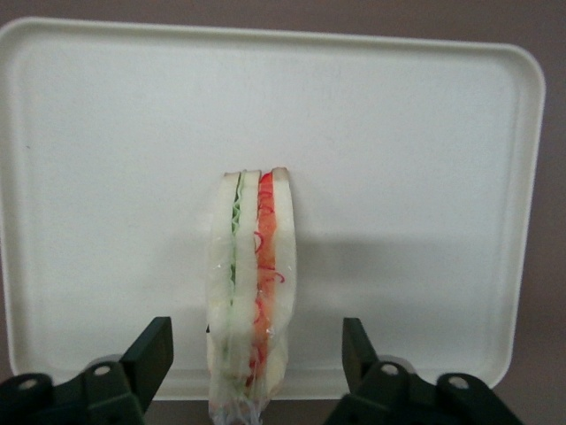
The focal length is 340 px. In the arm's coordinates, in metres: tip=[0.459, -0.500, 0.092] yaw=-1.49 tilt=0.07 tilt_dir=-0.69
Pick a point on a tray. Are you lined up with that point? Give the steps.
Tray: pixel (405, 139)
Where the gripper would land: (259, 327)
Error right in the picture ~ 0.105 m
Error up in the picture ~ 0.097 m
Picture right, in the arm's axes = (cos(yaw), sin(yaw)) = (cos(-1.49), sin(-1.49)) = (0.081, -0.997)
Picture up, in the arm's axes = (-sin(yaw), cos(yaw)) = (0.997, 0.081)
Move = error right * picture right + error up * picture up = 0.105 * (0.081, -0.997) + 0.097 * (0.997, 0.081) = (0.105, -0.097) m
Goal = tip + move = (0.459, -0.500) + (0.105, -0.097) = (0.564, -0.597) m
Distance to move = sqrt(0.105**2 + (-0.097)**2) = 0.143 m
Lined up (within 0.02 m)? 0.143 >= 0.02, so no
